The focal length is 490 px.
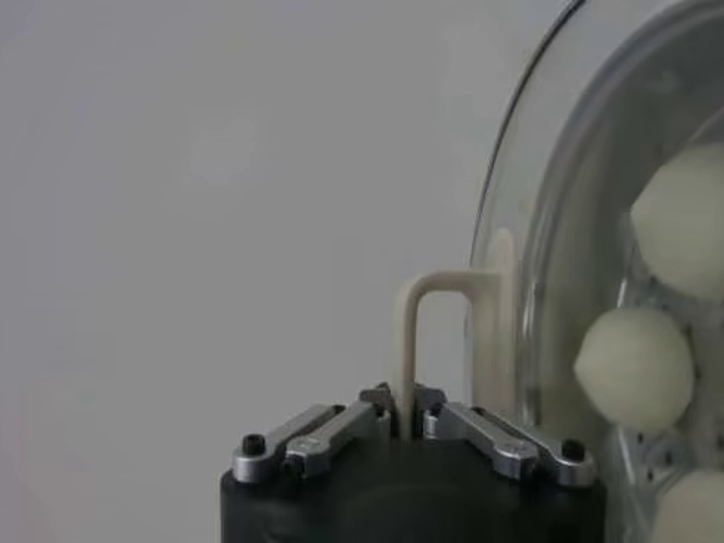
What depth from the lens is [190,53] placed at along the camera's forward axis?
529 millimetres

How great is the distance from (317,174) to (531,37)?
0.919ft

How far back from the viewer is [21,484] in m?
0.501

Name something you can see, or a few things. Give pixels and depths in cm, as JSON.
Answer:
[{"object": "baozi", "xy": [712, 219], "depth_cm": 21.5}, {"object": "cream handle", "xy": [450, 338], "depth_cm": 50.5}]

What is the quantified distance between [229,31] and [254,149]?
0.442 feet

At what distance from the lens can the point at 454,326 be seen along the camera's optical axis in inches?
19.94

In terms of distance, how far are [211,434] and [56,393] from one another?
165 mm

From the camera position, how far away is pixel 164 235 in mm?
517

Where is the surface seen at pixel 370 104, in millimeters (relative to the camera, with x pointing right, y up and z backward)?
(10, 178, -517)

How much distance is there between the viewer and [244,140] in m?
0.518

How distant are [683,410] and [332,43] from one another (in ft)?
1.535

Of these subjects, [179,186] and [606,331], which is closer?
[606,331]

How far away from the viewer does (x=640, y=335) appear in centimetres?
25.1

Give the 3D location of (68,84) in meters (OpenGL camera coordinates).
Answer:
(-0.317, 0.202, -0.534)

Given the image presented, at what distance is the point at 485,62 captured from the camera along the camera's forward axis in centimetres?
51.9

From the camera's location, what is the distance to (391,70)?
520 mm
